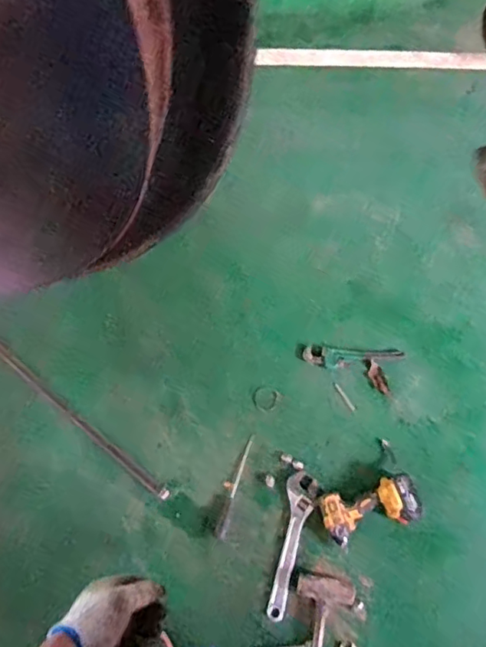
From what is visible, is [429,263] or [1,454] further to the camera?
[429,263]

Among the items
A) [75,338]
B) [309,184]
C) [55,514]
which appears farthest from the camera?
[309,184]

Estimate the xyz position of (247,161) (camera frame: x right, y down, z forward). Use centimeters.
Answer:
(1.8, -55.7, 193.0)

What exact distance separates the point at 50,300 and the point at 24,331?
11.9 cm

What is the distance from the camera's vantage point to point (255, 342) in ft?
5.705

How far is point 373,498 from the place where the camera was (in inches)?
57.68

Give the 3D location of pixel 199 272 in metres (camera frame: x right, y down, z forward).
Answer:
(-0.139, -0.165, 1.829)

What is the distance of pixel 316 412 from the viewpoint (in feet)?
5.264

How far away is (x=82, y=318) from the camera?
1674mm

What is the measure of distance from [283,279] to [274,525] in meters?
0.786

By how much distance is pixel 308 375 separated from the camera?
1.683 metres

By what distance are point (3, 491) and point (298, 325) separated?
37.78 inches

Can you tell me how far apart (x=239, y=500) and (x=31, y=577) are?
55.9cm

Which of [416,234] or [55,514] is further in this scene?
[416,234]

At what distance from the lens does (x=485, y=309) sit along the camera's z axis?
162.4cm

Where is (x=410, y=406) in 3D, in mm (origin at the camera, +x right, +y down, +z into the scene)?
(496, 246, 1645)

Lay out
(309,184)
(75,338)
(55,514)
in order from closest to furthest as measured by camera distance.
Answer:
(55,514)
(75,338)
(309,184)

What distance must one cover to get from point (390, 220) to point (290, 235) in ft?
1.115

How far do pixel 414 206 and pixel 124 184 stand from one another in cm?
91.2

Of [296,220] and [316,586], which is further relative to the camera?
[296,220]

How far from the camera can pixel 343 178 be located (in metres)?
1.885

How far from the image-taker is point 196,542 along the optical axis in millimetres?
1465

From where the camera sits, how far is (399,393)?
167.2cm
